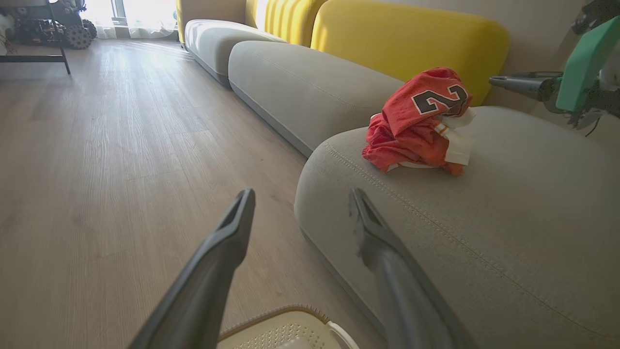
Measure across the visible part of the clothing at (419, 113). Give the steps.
Real size ≈ 16.1 cm
Endpoints: (417, 167), (421, 73)
Size in the image = √((421 - 417)² + (167 - 73)²) = 94 px
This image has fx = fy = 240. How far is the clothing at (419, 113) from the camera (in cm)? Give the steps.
Depth = focal length × real size / size in the image = 240 × 16.1 / 94 = 41.1 cm
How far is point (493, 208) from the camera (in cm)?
36.0
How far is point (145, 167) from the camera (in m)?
0.89
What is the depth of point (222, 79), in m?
1.72
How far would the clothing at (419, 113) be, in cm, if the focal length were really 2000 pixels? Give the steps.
Depth = focal length × real size / size in the image = 2000 × 16.1 / 94 = 342.6 cm
